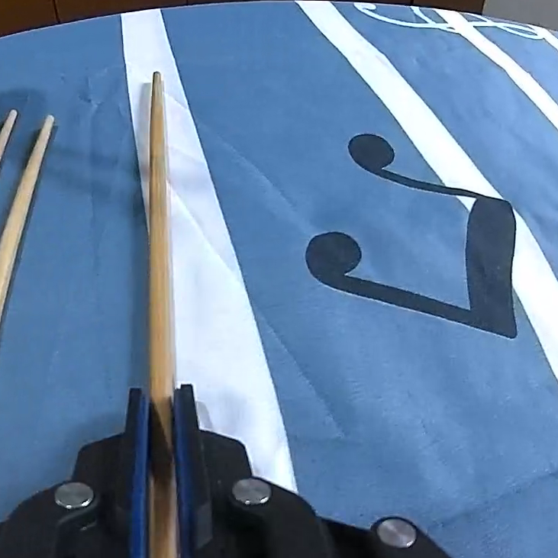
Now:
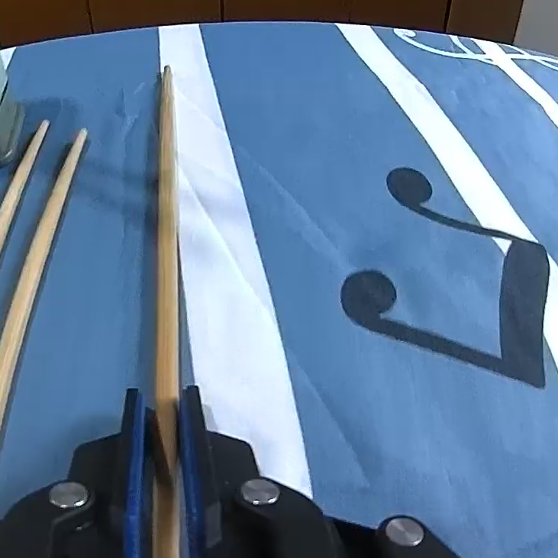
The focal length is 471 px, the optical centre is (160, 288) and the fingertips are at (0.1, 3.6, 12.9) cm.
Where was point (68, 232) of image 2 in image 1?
[39, 216]
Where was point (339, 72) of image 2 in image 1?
[299, 46]
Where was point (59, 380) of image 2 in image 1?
[36, 360]
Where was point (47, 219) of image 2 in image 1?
[18, 205]
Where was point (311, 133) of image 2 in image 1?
[273, 106]
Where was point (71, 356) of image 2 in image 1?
[47, 336]
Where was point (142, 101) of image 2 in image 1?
[106, 85]
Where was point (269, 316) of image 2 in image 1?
[236, 279]
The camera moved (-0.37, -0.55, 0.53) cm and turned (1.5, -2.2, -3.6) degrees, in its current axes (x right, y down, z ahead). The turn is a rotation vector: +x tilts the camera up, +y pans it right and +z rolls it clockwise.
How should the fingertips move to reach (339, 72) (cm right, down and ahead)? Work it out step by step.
Same point in image 1: (299, 46)
Lens distortion: too large to triangulate
Depth ≈ 24.2 cm
Right of the camera ≈ 10.5 cm
Down from the camera ≈ -12.7 cm
Offset = (right, down, depth) - fingertips = (10.5, -12.7, 24.2) - (0.1, 3.6, 12.9) = (10.4, -16.3, 11.3) cm
Between the fingers? no
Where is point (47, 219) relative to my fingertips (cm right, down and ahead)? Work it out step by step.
Same point in image 1: (18, 205)
Lens distortion: too large to triangulate
Depth ≈ 17.6 cm
Right of the camera = (x - centre x) * depth / focal length = (47 - 160) * 17.6 / 471 = -4.2 cm
Down from the camera = (y - centre y) * depth / focal length = (219 - 288) * 17.6 / 471 = -2.6 cm
Offset = (right, down, depth) - fingertips = (-4.2, -2.6, 17.6) - (0.1, 3.6, 12.9) = (-4.3, -6.2, 4.7) cm
Between the fingers? no
